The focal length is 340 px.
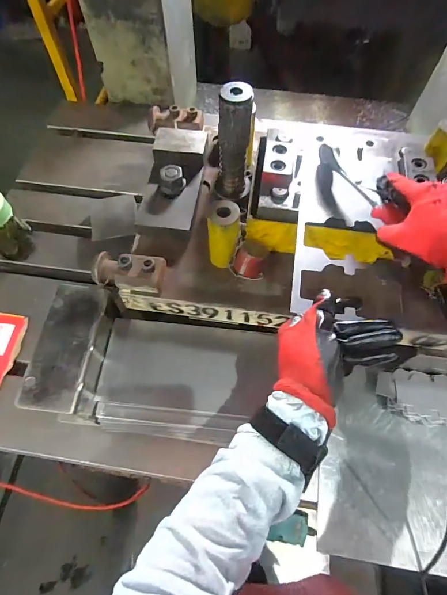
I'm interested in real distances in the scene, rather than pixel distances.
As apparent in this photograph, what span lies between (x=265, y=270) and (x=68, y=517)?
58.27 inches

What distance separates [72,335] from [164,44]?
0.68m

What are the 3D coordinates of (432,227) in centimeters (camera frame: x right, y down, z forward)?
(18.8, -6.3, 30.7)

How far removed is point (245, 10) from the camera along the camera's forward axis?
0.713 feet

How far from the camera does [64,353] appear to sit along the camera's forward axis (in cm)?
43.0

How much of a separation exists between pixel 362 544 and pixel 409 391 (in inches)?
8.76

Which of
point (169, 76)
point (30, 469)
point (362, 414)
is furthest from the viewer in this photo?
point (30, 469)

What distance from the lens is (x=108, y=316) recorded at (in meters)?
0.48

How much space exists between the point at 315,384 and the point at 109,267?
0.994 ft

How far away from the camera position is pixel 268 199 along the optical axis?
43.1cm

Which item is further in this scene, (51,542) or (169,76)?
(51,542)

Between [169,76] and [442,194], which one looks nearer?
[442,194]

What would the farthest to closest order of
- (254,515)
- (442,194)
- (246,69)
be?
(246,69), (442,194), (254,515)

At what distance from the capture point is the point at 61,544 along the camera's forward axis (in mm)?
1368

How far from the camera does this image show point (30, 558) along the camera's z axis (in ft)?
4.28

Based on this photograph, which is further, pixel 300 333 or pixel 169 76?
pixel 169 76

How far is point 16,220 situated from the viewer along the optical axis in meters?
0.61

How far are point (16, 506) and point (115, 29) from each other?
1.60 metres

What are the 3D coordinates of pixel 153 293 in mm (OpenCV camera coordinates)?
(-94, -5, 457)

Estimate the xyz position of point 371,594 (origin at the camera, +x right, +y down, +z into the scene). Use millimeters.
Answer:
(485, 971, 1117)

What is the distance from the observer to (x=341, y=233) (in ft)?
1.46

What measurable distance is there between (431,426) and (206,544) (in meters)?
0.40

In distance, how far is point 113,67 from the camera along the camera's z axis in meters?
0.79
